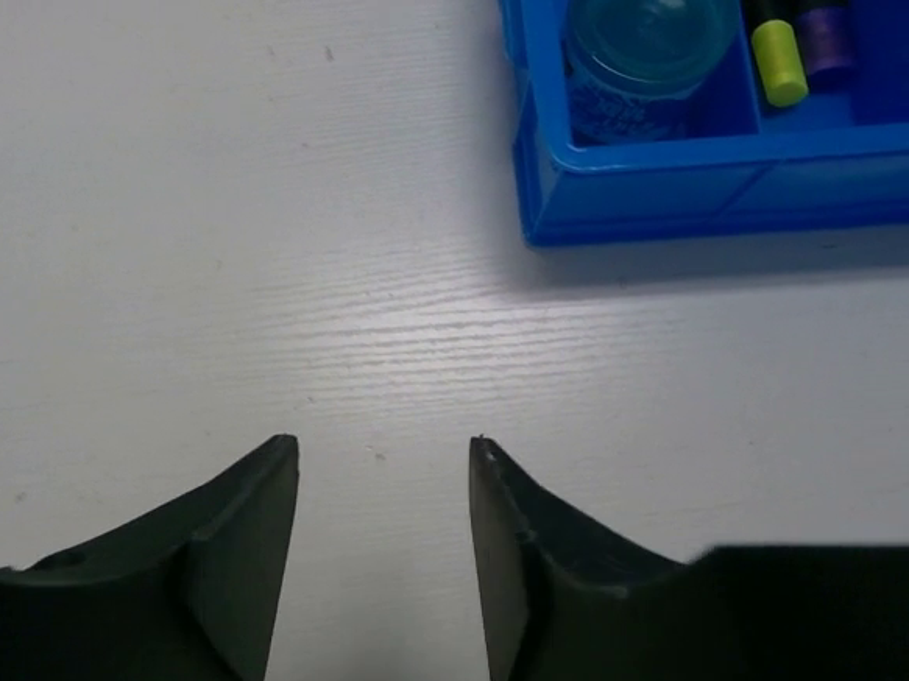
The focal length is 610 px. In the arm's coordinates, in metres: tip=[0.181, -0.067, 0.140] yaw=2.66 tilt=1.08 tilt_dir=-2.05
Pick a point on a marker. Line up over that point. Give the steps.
Marker: at (825, 35)
Going straight down, the gripper lands at: (393, 473)
Gap right in the picture ≈ 0.206 m
Gap up in the picture ≈ 0.207 m
Picture right, in the arm's axes = (cos(yaw), sin(yaw)) = (cos(2.66), sin(2.66)) = (-0.886, 0.463)
Picture up, in the arm's axes = (-sin(yaw), cos(yaw)) = (-0.463, -0.886)
Move = gap right · picture right + gap up · picture up = 0.206 · (-0.886, 0.463) + 0.207 · (-0.463, -0.886) = (-0.278, -0.088) m
Target = tip + move = (0.181, -0.067) + (-0.278, -0.088) = (-0.097, -0.155) m
Distance to move = √((-0.278)² + (-0.088)²) = 0.292 m
Already lined up (within 0.02 m)? 0.292 ≥ 0.02, so no
